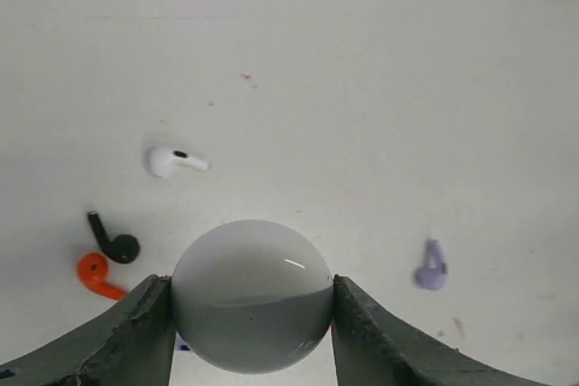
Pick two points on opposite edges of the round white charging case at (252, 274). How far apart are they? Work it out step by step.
Real size ~ 4.6 cm
Endpoints: (252, 220), (252, 373)
Apparent size = 373 - 220 = 153 px
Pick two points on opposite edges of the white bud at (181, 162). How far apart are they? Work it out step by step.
Real size ~ 3.2 cm
Endpoints: (147, 162), (207, 162)
Apparent size = 207 - 147 = 60 px
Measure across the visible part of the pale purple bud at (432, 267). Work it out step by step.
Real size ~ 2.9 cm
Endpoints: (424, 289), (440, 248)
Apparent size = sqrt((440 - 424)**2 + (289 - 248)**2) = 44 px
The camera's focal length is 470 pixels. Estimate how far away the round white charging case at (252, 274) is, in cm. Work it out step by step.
Distance from the camera = focal length * real size / apparent size = 470 * 4.6 / 153 = 14.1 cm
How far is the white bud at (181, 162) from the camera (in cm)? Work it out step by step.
Distance from the camera = focal length * real size / apparent size = 470 * 3.2 / 60 = 25.1 cm
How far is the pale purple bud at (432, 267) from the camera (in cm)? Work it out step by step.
Distance from the camera = focal length * real size / apparent size = 470 * 2.9 / 44 = 31.0 cm
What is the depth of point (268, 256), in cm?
13.4
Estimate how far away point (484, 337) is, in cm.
32.3
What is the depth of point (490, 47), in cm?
33.2
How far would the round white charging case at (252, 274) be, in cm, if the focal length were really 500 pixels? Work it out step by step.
Distance from the camera = focal length * real size / apparent size = 500 * 4.6 / 153 = 15.0 cm
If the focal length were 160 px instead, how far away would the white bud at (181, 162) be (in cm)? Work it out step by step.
Distance from the camera = focal length * real size / apparent size = 160 * 3.2 / 60 = 8.5 cm
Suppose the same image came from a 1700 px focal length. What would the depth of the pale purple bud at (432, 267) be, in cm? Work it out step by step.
Distance from the camera = focal length * real size / apparent size = 1700 * 2.9 / 44 = 112.0 cm
